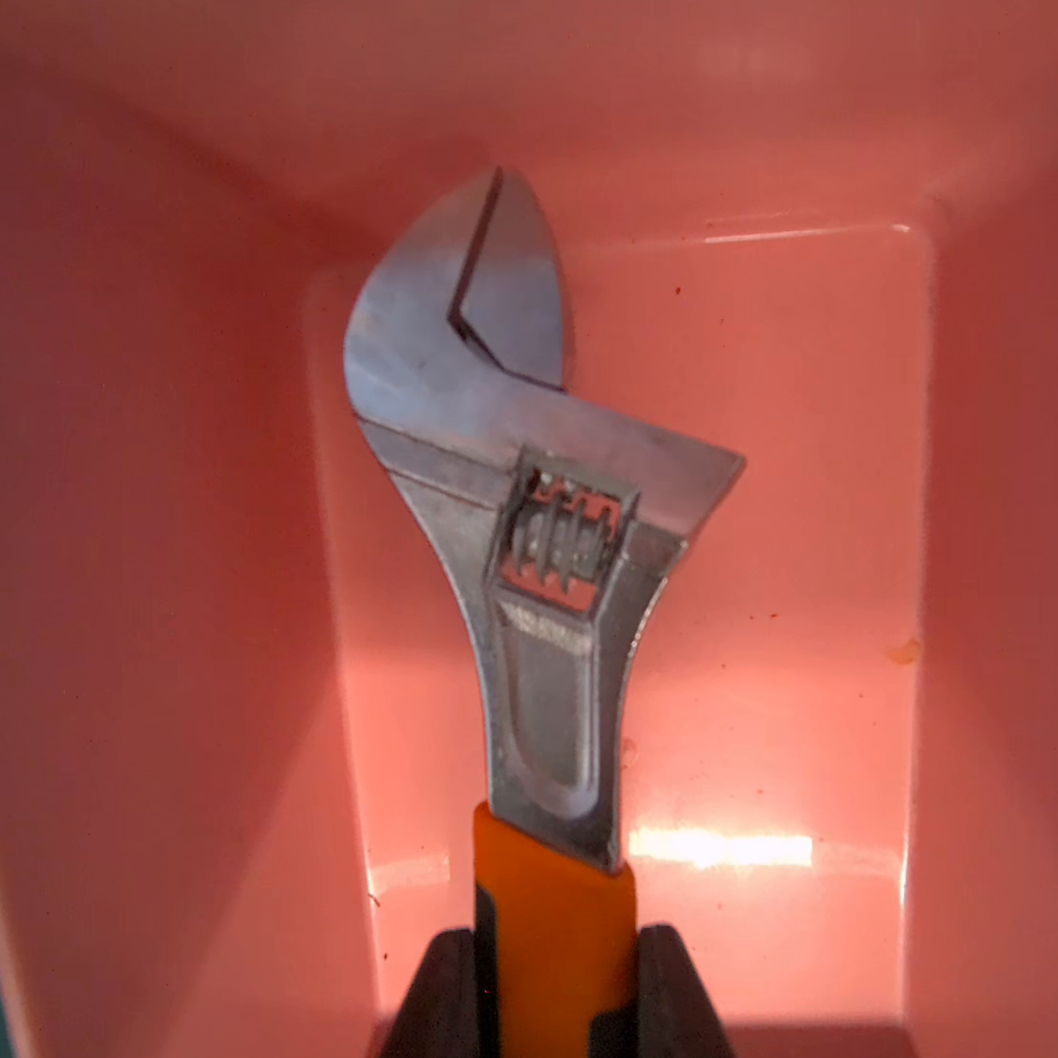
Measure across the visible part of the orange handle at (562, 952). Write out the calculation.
True span ≈ 1.9 cm
Opposite edges: (478, 954), (635, 951)
Span in the image = √((635 − 478)² + (954 − 951)²) = 157 px
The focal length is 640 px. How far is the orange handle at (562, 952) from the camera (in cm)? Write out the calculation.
Distance = focal length × true span / span in the image = 640 × 1.9 / 157 = 7.7 cm
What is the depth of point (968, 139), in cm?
10.2
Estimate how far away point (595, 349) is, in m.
0.137
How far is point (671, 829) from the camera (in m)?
0.153
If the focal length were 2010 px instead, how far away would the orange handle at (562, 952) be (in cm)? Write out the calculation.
Distance = focal length × true span / span in the image = 2010 × 1.9 / 157 = 24.3 cm
